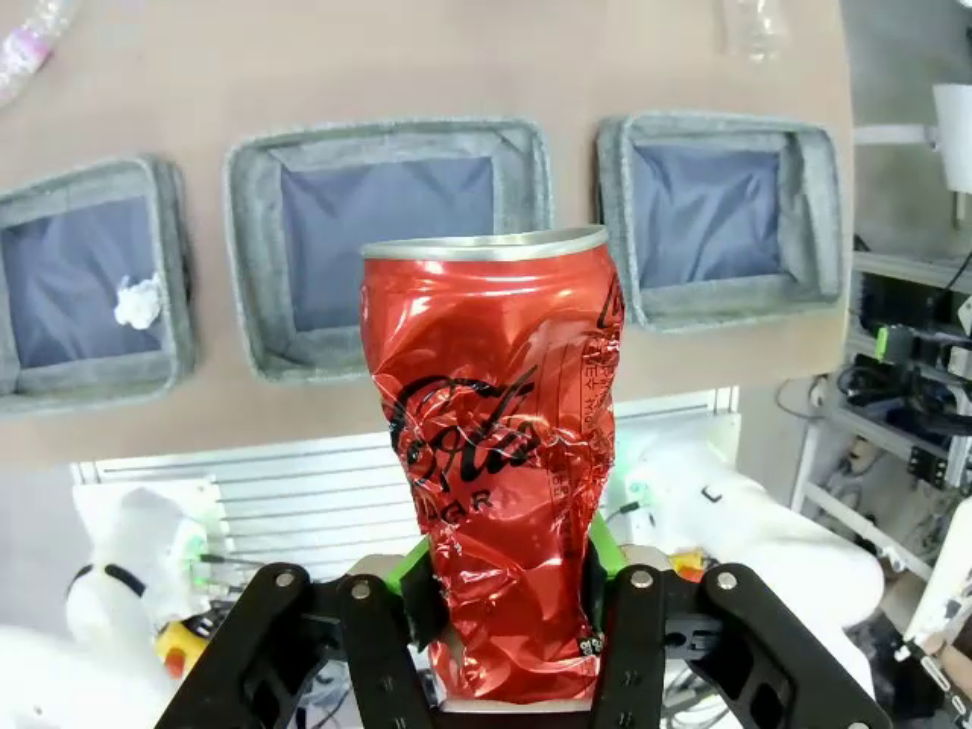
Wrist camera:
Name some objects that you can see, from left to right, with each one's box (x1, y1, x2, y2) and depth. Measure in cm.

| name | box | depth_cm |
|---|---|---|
| gray fabric basket | [0, 158, 194, 416] | 44.5 |
| crumpled white paper | [114, 273, 163, 331] | 46.7 |
| gray fabric basket | [225, 118, 553, 383] | 49.4 |
| gray fabric basket | [598, 112, 846, 331] | 58.9 |

